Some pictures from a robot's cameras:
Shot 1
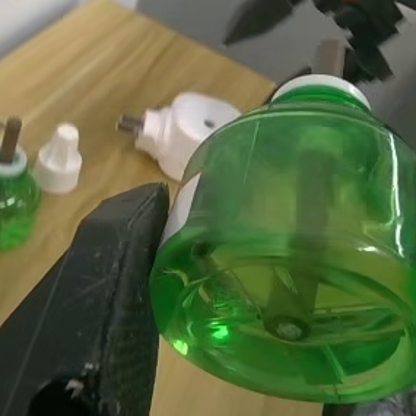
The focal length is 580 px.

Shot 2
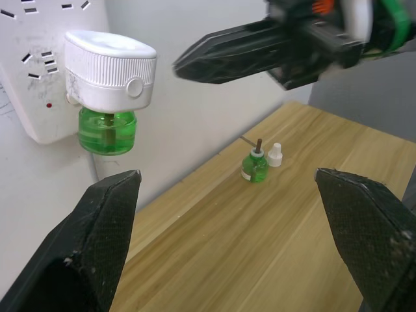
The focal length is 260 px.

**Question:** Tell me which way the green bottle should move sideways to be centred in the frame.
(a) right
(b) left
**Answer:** a

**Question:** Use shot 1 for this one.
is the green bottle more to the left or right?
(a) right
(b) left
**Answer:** a

